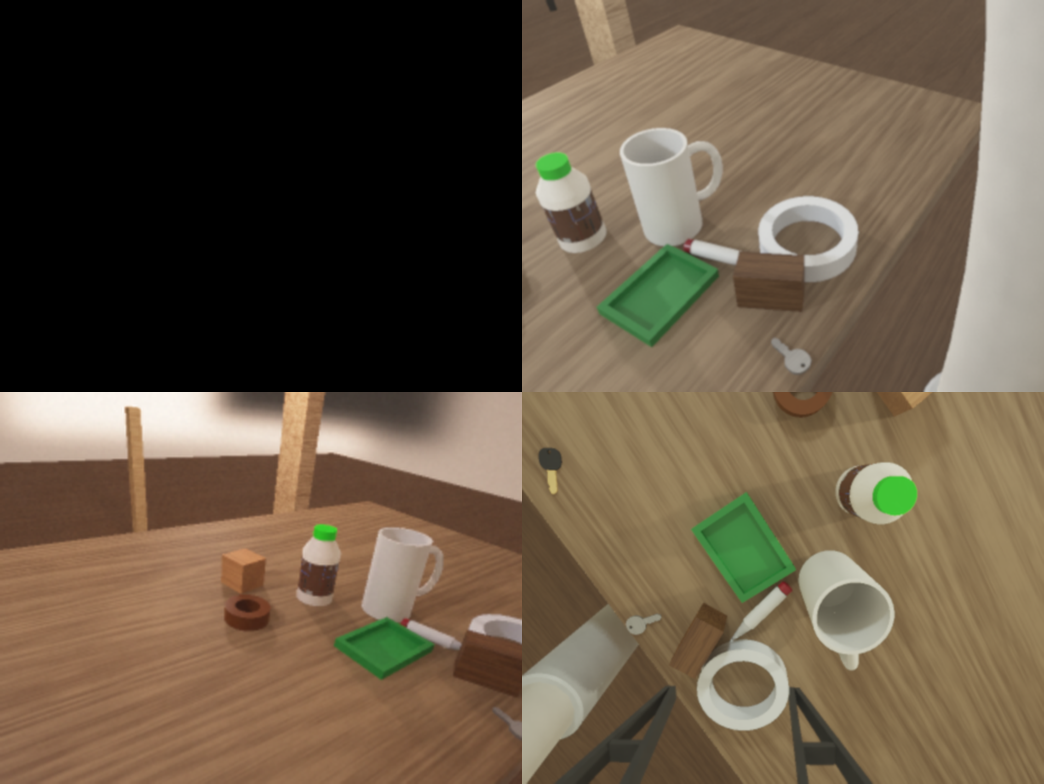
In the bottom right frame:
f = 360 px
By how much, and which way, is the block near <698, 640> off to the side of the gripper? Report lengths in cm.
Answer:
5.8 centimeters to the left.
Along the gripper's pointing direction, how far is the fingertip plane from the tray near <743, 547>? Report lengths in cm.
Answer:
28.1 centimeters.
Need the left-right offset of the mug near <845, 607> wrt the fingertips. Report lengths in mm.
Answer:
97 millimeters to the right.
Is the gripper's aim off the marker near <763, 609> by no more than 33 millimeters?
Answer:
No.
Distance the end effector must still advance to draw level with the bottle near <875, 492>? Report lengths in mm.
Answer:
183 millimeters.
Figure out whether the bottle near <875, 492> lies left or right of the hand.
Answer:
Right.
